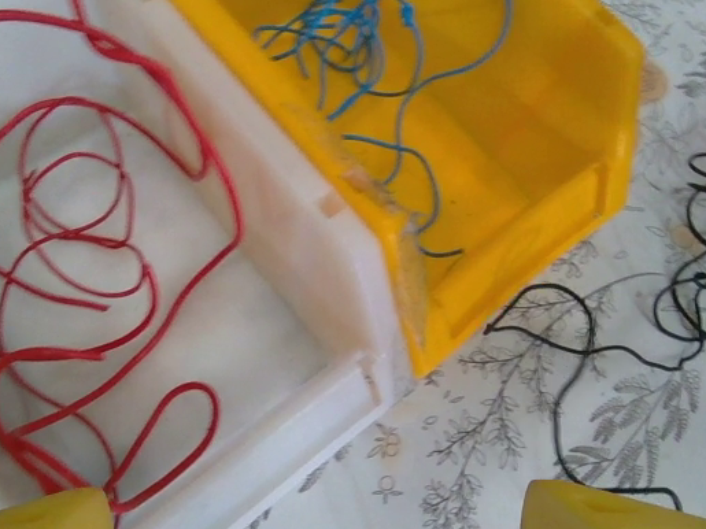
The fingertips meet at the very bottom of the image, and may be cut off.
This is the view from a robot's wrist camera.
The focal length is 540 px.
Question: How far should I advance the hand so its fingertips are level with the yellow plastic bin near 518,192? Report lengths in mm. Roughly is fine.
Answer: About 174mm

Question: how much further forward from the jaw tips to the white plastic bin near 272,330
Report lengths in mm. Roughly is fine.
Answer: About 121mm

Question: Estimate how far the yellow plastic bin near 518,192 sits to the left or right of the gripper tips. Report lengths in mm. Roughly is fine.
Answer: Right: 95mm

Question: Measure the sideways offset of the white plastic bin near 272,330 from the jaws. Report lengths in mm. Roughly is fine.
Answer: Left: 15mm

